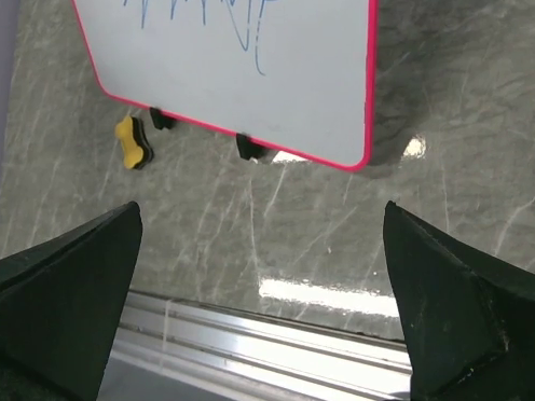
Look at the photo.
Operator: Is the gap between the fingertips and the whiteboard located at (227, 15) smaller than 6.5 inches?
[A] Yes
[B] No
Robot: B
